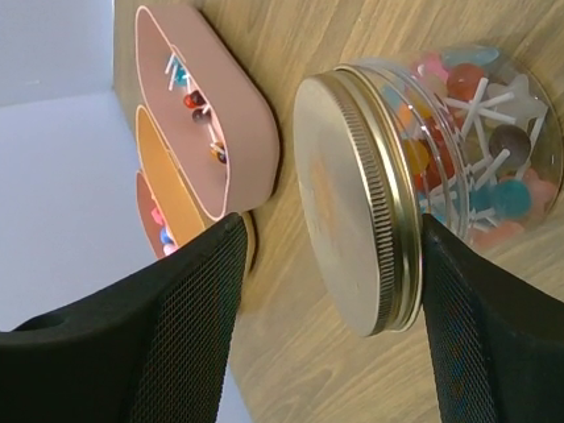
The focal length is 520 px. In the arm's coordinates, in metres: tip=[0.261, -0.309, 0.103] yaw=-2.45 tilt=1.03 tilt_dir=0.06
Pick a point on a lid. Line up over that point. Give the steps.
Lid: at (356, 191)
Spot straight below the gripper: (347, 217)
Gap right in the image: about 0.007 m
Gap up in the image: about 0.011 m
Image right, in the arm's axes = (cos(yaw), sin(yaw)) = (cos(-2.45), sin(-2.45)) = (-0.770, -0.638)
Image up, in the arm's axes = (-sin(yaw), cos(yaw)) = (0.638, -0.770)
Move = gap right * image right + gap up * image up = 0.007 * (-0.770, -0.638) + 0.011 * (0.638, -0.770) = (0.002, -0.013) m
Goal = tip + move = (0.261, -0.309) + (0.002, -0.013) = (0.263, -0.322) m
Length of the move = sqrt(0.002^2 + (-0.013)^2) = 0.013 m
Lined up to begin with (within 0.02 m)? 0.013 < 0.02, so yes
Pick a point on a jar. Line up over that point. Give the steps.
Jar: at (447, 133)
Spot straight below the gripper: (347, 217)
Gap right in the image: about 0.008 m
Gap up in the image: about 0.022 m
Image right, in the arm's axes = (cos(yaw), sin(yaw)) = (cos(-2.45), sin(-2.45)) = (-0.770, -0.638)
Image up, in the arm's axes = (-sin(yaw), cos(yaw)) = (0.638, -0.770)
Move = gap right * image right + gap up * image up = 0.008 * (-0.770, -0.638) + 0.022 * (0.638, -0.770) = (0.008, -0.022) m
Goal = tip + move = (0.261, -0.309) + (0.008, -0.022) = (0.269, -0.331) m
Length of the move = sqrt(0.008^2 + (-0.022)^2) = 0.023 m
Lined up to begin with (within 0.02 m)? 0.023 >= 0.02, so no
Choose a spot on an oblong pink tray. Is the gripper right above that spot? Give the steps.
Oblong pink tray: at (175, 28)
Spot straight below the gripper: (347, 217)
Gap right in the image: about -0.284 m
Gap up in the image: about 0.030 m
Image right, in the arm's axes = (cos(yaw), sin(yaw)) = (cos(-2.45), sin(-2.45)) = (-0.770, -0.638)
Image up, in the arm's axes = (-sin(yaw), cos(yaw)) = (0.638, -0.770)
Move = gap right * image right + gap up * image up = -0.284 * (-0.770, -0.638) + 0.030 * (0.638, -0.770) = (0.238, 0.158) m
Goal = tip + move = (0.261, -0.309) + (0.238, 0.158) = (0.499, -0.151) m
Length of the move = sqrt(0.238^2 + 0.158^2) = 0.286 m
Lined up (within 0.02 m)? 0.286 >= 0.02, so no
